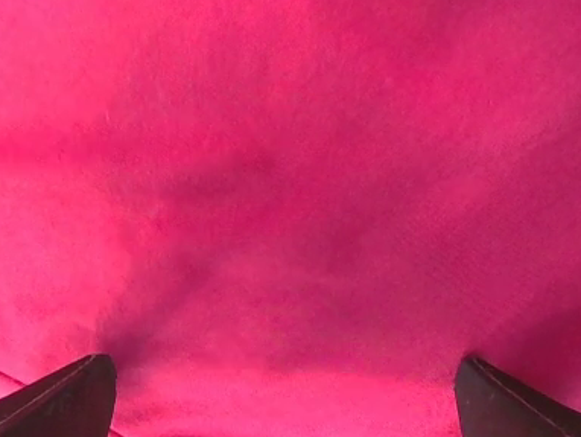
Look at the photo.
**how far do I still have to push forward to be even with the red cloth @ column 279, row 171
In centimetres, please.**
about 1.3 centimetres

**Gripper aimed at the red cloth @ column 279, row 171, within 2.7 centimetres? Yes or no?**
no

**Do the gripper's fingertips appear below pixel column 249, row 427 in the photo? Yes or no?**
no

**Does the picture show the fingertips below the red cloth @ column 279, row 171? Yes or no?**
yes

